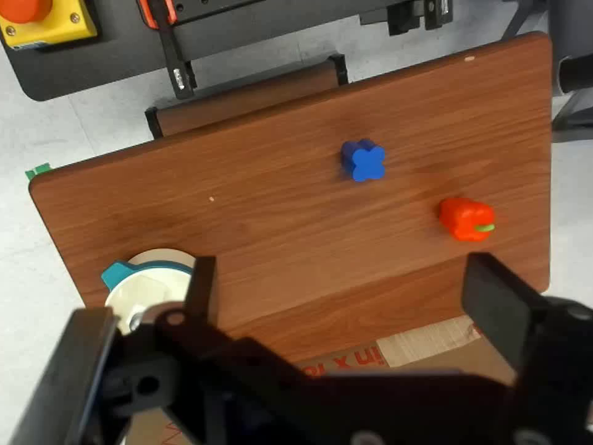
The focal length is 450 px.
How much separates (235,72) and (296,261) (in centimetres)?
72.6

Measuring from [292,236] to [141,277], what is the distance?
7.30 inches

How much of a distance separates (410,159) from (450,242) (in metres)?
0.134

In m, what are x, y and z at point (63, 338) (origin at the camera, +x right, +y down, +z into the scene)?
(-0.055, 0.027, 0.103)

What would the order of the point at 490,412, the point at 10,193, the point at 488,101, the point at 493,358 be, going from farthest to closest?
the point at 10,193 → the point at 493,358 → the point at 488,101 → the point at 490,412

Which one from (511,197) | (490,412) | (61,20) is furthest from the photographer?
(511,197)

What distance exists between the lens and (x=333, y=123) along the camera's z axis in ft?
1.678

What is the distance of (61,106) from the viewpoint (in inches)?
43.22

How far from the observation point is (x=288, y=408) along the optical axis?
80 mm

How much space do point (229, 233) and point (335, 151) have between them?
15.7 centimetres

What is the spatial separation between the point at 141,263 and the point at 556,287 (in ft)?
5.067

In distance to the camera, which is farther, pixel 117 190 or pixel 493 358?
pixel 493 358

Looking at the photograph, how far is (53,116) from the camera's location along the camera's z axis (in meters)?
1.102

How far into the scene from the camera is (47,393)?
86 mm

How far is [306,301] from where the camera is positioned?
1.977 ft

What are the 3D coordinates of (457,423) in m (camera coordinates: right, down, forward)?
(0.030, 0.037, 0.086)

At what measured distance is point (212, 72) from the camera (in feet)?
3.703

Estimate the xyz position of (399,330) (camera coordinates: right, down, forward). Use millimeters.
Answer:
(145, 153, 652)

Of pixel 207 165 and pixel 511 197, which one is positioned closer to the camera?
pixel 207 165

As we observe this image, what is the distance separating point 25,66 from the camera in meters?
0.437

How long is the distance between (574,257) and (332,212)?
52.74 inches

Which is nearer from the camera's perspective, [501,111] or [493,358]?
[501,111]

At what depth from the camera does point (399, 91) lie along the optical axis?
0.512m
